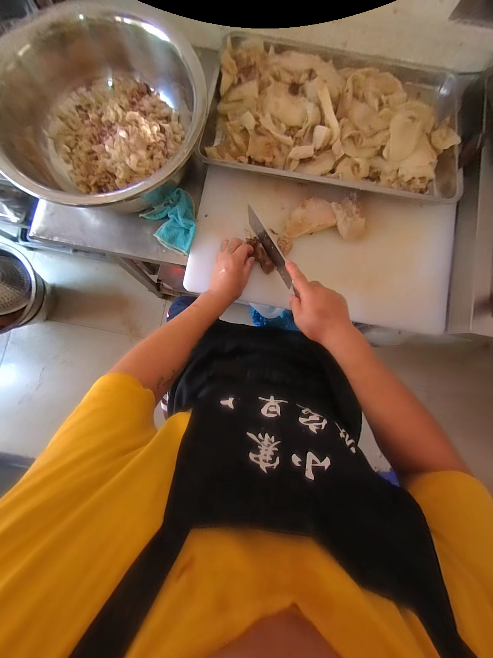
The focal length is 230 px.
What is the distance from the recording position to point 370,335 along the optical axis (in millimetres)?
978

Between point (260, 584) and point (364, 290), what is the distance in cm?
52.4

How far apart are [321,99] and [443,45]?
355 mm

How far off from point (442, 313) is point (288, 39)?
0.77 meters

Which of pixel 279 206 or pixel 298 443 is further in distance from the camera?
pixel 279 206

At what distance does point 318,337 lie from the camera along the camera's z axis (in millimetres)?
374

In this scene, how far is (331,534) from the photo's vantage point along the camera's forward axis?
0.19 meters

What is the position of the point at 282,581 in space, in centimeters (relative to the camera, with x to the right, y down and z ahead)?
(2.5, 17.4, 15.8)

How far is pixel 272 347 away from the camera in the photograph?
0.58 meters

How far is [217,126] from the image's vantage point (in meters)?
0.56

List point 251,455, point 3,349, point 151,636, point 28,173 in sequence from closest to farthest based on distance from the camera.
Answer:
point 151,636 < point 251,455 < point 28,173 < point 3,349

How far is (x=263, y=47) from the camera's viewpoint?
0.58 meters

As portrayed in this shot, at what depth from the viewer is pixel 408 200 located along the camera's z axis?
0.54 m

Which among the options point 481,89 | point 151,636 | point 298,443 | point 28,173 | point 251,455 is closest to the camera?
point 151,636

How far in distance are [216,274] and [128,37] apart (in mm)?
463

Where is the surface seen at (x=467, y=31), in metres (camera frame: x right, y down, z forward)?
(0.494, -0.665, 0.510)

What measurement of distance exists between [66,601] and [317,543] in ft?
0.55

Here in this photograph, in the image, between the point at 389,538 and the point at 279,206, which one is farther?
the point at 279,206

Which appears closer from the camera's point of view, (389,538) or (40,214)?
(389,538)

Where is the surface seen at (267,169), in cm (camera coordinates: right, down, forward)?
(4.9, -36.6, 52.5)

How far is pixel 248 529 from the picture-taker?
0.609ft

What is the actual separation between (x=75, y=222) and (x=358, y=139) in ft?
2.24

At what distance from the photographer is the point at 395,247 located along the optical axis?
21.03 inches
